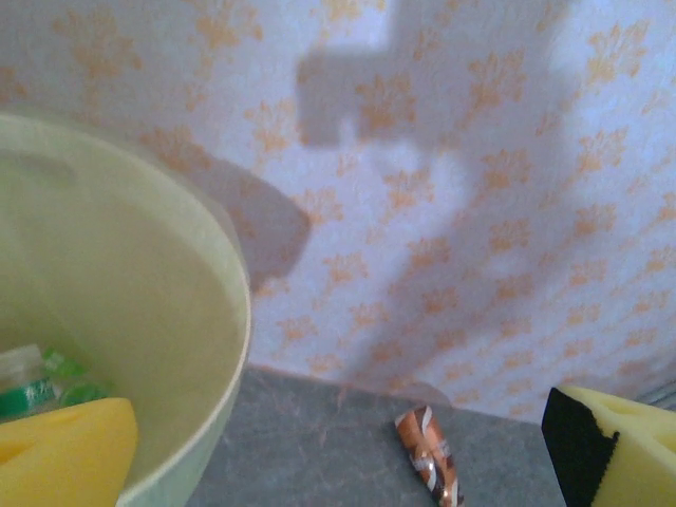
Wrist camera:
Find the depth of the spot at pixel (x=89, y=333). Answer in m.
Roughly 0.393 m from the viewpoint.
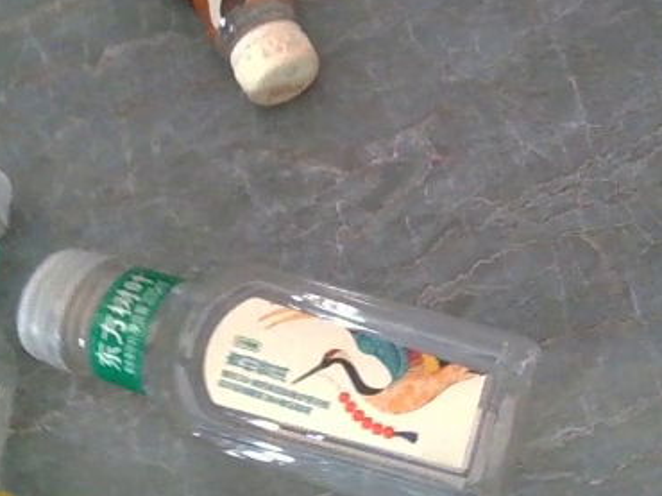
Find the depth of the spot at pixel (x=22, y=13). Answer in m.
Roughly 0.337 m from the viewpoint.
